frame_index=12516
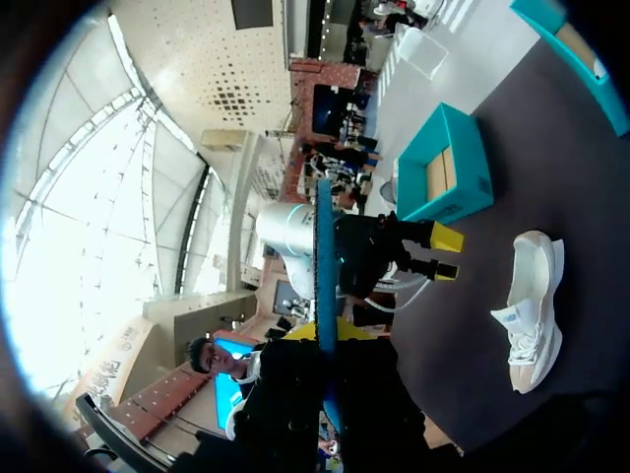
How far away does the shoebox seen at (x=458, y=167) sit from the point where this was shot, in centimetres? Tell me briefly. About 39 cm from the camera.
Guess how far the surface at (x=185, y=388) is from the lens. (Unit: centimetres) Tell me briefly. I'd estimate 209 cm.
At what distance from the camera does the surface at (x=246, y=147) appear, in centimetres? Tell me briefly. Around 635 cm.
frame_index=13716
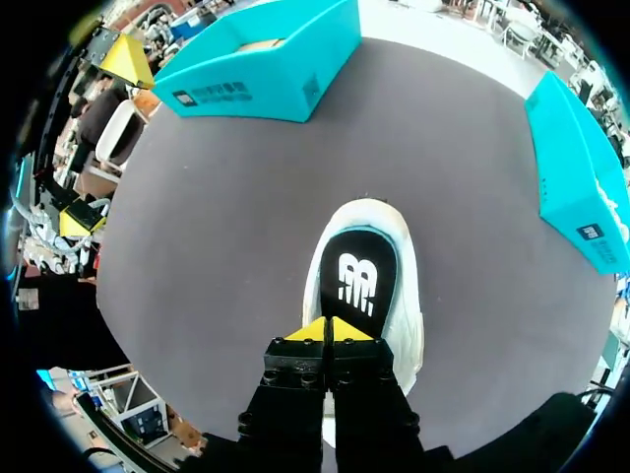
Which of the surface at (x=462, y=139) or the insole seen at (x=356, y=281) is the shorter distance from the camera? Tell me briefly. It looks like the insole seen at (x=356, y=281) is nearer.
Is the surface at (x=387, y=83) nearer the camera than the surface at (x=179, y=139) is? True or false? True.
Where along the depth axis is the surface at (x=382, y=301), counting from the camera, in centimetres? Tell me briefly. It's 15 cm away.
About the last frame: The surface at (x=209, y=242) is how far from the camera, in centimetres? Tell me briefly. Close to 27 cm.
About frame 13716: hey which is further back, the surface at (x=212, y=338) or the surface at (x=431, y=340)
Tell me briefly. The surface at (x=212, y=338) is further away.
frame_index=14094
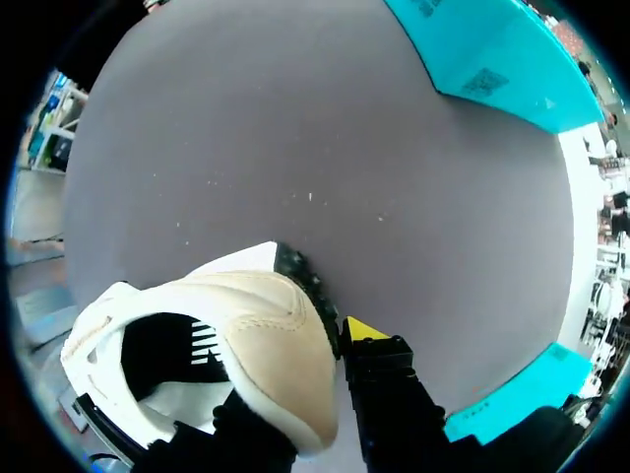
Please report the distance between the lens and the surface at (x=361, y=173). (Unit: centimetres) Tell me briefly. I'd say 15 cm.
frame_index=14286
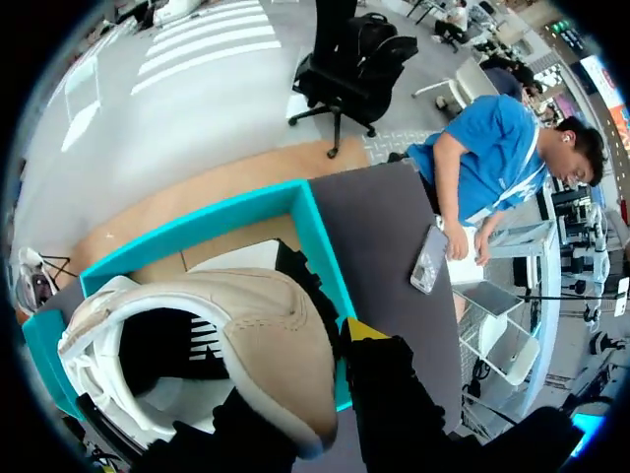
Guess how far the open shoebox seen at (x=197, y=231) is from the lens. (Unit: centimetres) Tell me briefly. Maybe 24 cm.
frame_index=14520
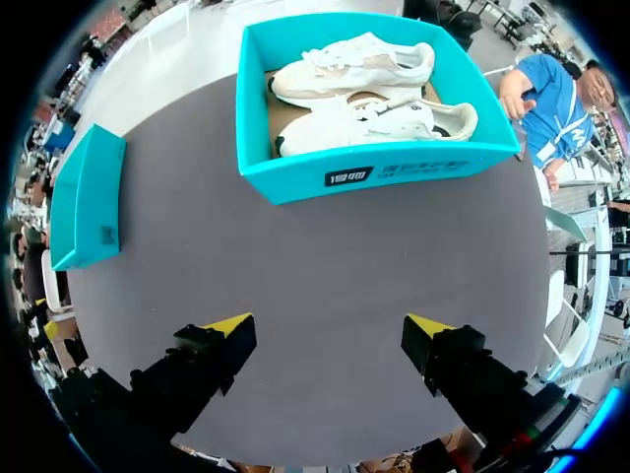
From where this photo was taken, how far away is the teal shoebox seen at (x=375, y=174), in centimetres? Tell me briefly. Its depth is about 25 cm.
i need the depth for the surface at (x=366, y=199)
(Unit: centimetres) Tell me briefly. The depth is 31 cm.
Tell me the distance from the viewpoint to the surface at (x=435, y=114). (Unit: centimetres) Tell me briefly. Roughly 25 cm.
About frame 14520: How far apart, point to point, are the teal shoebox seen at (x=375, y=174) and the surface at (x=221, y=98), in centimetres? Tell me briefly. Just about 36 cm.
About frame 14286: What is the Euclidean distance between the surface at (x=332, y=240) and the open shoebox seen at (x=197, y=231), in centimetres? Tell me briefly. About 23 cm, straight-line.
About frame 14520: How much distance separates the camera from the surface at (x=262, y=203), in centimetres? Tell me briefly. About 31 cm.
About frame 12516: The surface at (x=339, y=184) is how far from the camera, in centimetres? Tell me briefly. Its depth is about 544 cm.
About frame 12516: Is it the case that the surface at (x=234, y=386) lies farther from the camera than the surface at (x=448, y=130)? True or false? True.
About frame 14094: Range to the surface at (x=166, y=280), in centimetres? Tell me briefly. That's 15 cm.
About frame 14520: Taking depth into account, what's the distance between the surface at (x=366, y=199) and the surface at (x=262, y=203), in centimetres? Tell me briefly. ~16 cm
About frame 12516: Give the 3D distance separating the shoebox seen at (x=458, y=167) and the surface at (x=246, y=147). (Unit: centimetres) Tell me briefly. Somewhere around 748 cm.
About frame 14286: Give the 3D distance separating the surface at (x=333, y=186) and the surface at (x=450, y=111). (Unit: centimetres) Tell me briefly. Straight line: 233 cm.
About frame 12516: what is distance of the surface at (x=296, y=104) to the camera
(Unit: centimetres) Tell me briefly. About 540 cm from the camera.
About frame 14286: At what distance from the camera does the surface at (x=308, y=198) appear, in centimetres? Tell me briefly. About 23 cm.
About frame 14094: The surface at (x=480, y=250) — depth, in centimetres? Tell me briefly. Its depth is about 16 cm.
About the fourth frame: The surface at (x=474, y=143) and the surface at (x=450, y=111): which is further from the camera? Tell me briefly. I'd go with the surface at (x=450, y=111).
